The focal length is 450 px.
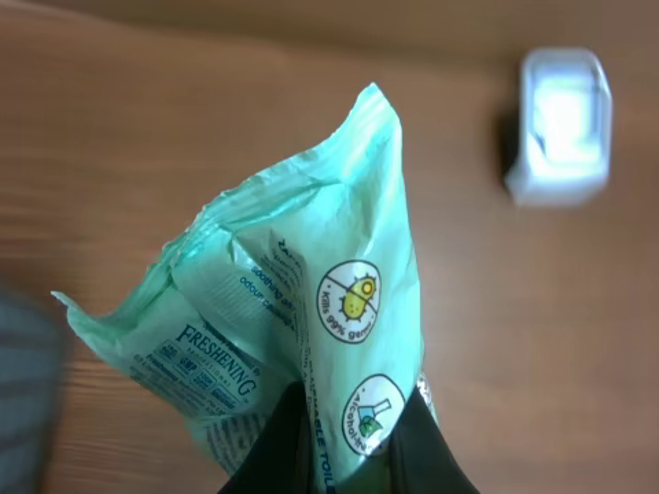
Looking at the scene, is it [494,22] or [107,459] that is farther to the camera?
[494,22]

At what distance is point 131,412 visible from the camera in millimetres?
420

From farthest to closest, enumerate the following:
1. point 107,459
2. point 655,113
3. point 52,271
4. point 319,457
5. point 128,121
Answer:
1. point 655,113
2. point 128,121
3. point 52,271
4. point 107,459
5. point 319,457

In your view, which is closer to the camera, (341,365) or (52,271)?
(341,365)

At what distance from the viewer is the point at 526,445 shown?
0.442 meters

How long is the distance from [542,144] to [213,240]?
45.1 centimetres

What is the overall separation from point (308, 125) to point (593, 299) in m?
0.376

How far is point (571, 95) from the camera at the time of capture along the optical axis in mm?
448

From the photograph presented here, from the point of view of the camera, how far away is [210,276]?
0.084m

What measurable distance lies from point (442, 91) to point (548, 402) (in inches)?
14.65

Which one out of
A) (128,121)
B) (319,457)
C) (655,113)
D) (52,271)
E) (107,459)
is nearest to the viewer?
(319,457)

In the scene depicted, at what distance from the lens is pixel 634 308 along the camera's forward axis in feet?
1.602

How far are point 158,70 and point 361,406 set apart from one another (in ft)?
1.758

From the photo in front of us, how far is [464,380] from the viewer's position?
45.3cm

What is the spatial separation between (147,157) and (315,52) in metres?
0.231

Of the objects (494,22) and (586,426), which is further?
(494,22)

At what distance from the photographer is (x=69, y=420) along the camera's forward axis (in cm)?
41.4

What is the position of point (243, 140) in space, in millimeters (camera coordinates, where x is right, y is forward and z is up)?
(-95, 499, 118)

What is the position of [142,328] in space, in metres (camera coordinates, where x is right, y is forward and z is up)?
(-0.040, 0.095, -0.017)

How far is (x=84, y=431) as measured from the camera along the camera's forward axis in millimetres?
413

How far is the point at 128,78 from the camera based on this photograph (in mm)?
506

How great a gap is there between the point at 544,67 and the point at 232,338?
0.485 m

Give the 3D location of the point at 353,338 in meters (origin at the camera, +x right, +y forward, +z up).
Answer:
(0.004, 0.070, -0.014)
